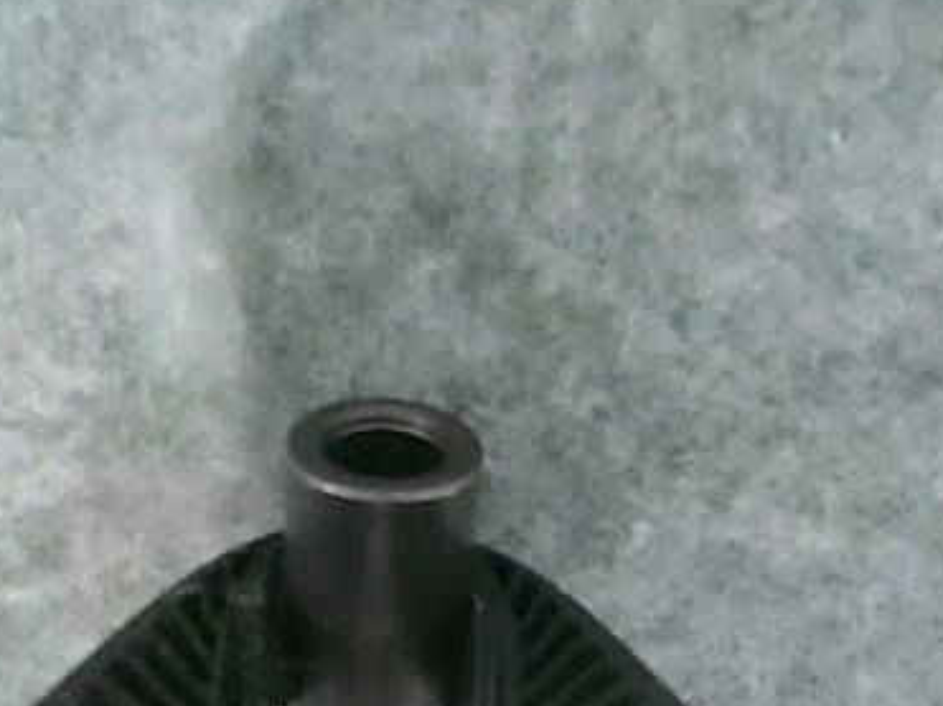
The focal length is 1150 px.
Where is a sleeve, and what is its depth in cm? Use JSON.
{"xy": [379, 509], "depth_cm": 10.3}
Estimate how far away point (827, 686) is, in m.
0.135
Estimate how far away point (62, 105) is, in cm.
12.0
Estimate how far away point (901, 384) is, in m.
0.125
